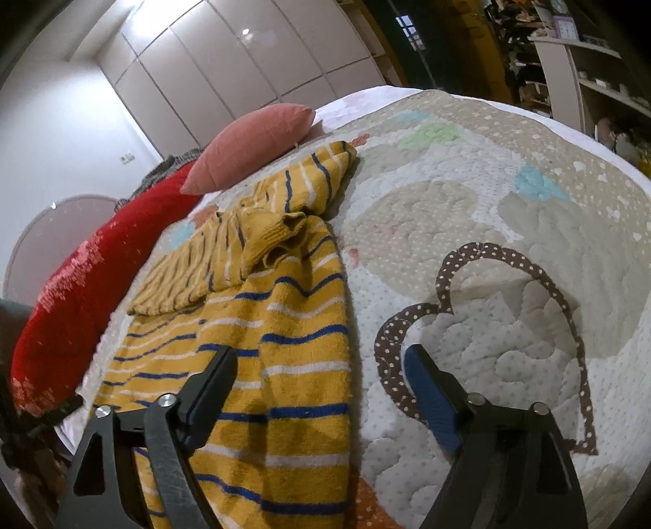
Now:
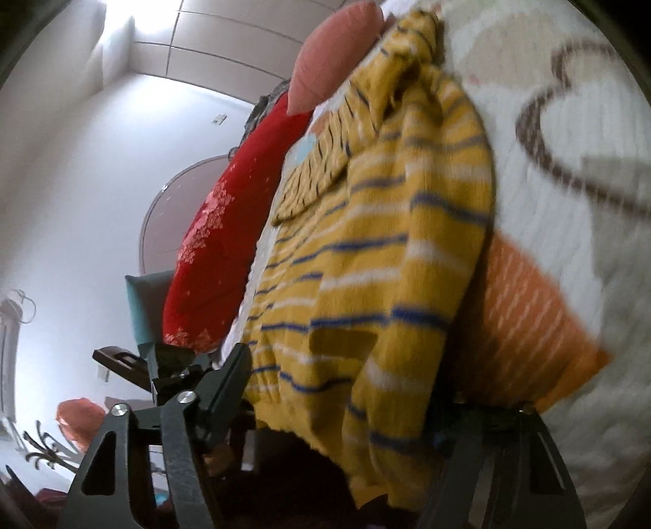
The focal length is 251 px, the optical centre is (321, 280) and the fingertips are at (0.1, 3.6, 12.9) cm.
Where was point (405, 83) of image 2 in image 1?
[284, 247]
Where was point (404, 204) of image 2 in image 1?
[252, 381]
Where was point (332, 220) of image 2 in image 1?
[179, 348]
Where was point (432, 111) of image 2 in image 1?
[302, 281]
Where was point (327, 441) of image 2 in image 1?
out of view
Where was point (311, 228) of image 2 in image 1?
[161, 342]
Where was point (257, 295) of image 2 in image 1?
[103, 384]
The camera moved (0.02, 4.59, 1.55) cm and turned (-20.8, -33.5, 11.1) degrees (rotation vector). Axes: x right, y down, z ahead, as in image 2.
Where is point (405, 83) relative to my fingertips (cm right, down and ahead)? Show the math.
In image 1: (284, 247)
Lens distortion: too large to triangulate
Estimated depth ≈ 13.7 cm
Right of the camera ≈ 6.4 cm
Down from the camera ≈ -14.9 cm
From the fingertips = (right, down, depth) − fingertips = (6.4, -14.9, 13.7) − (0.1, 3.6, 12.9) = (6.3, -18.5, 0.8) cm
Between the fingers? no
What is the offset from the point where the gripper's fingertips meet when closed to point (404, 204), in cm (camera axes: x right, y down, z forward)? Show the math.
In image 1: (252, 381)
Lens distortion: too large to triangulate
Estimated depth ≈ 12.1 cm
Right of the camera ≈ 4.3 cm
Down from the camera ≈ -4.0 cm
From the fingertips = (right, down, depth) − fingertips = (4.3, -4.0, 12.1) − (0.1, 3.6, 12.9) = (4.2, -7.6, -0.8) cm
Between the fingers? no
